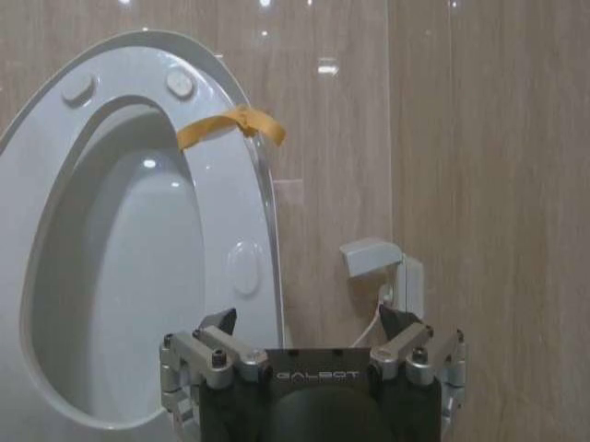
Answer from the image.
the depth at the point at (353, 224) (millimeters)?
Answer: Its depth is about 670 millimeters.
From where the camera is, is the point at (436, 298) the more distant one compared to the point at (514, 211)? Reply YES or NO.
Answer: YES.
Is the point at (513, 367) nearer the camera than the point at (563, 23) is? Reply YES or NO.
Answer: NO.
